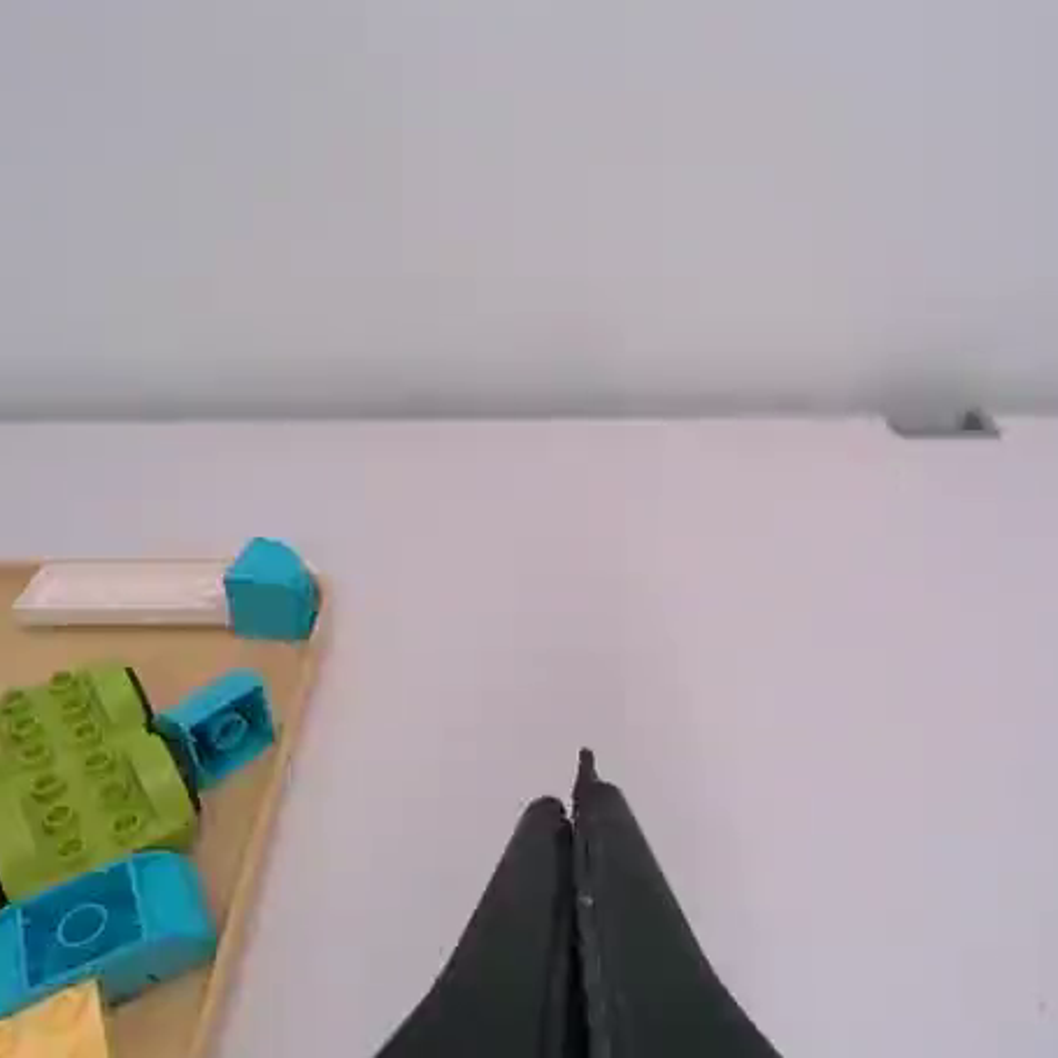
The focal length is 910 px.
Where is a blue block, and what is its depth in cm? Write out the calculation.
Position in the image: (129, 924)
Opposite edges: (62, 885), (109, 1004)
Apparent span = √((109 − 62)² + (1004 − 885)²) = 128 px
True span ≈ 3.7 cm
Depth = focal length × true span / apparent span = 910 × 3.7 / 128 = 26.3 cm
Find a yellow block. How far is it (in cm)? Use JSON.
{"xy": [73, 1010], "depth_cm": 23.7}
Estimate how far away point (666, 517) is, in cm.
47.4
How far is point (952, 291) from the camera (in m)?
0.560
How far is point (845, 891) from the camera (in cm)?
29.5
